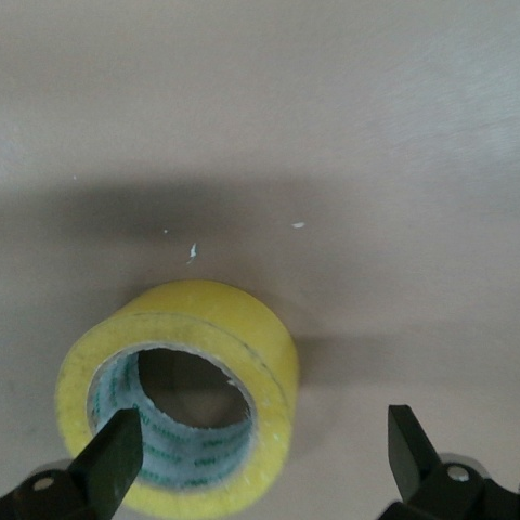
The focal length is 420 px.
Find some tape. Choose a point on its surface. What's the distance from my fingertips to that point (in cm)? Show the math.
Where the fingertips would meet: pixel (265, 414), depth ~ 16.4 cm
Tape: pixel (199, 471), depth ~ 20.6 cm
Ahead = object depth - fingertip depth = 20.6 - 16.4 = 4.2 cm
Right of the fingertips ~ -3.5 cm
Down from the fingertips ~ 4.4 cm
Straight-line distance = sqrt(ahead**2 + right**2 + down**2) = sqrt(4.2**2 + (-3.5)**2 + 4.4**2) = 7.0 cm
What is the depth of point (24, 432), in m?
0.25
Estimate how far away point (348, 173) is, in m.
0.20
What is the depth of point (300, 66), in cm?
18.9
